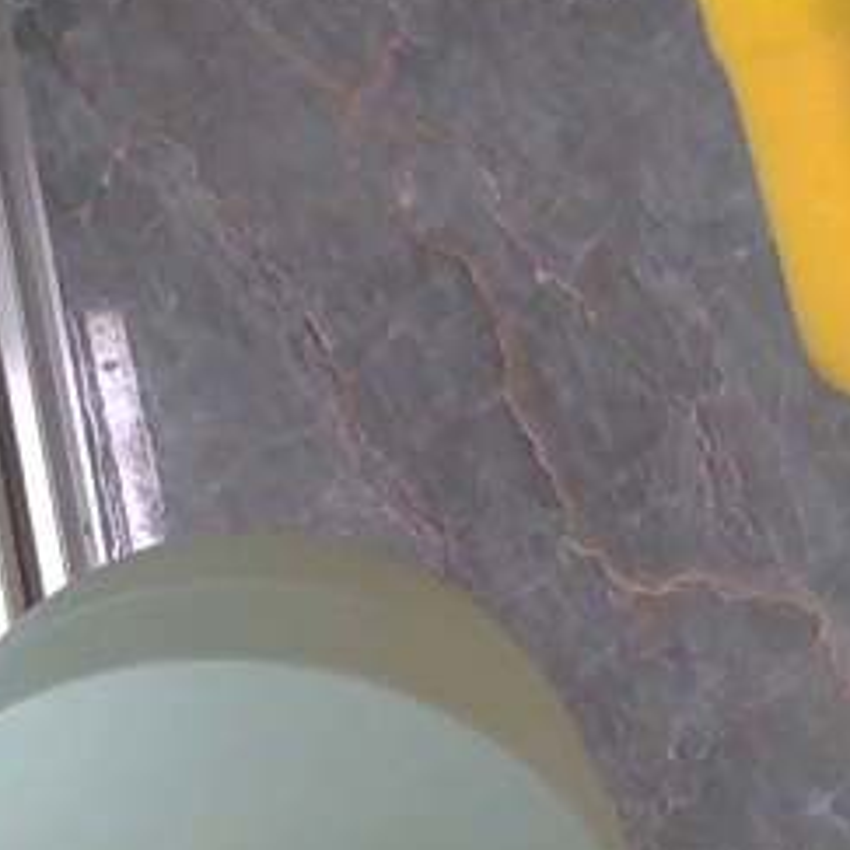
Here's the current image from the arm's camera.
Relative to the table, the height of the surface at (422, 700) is 275 millimeters.
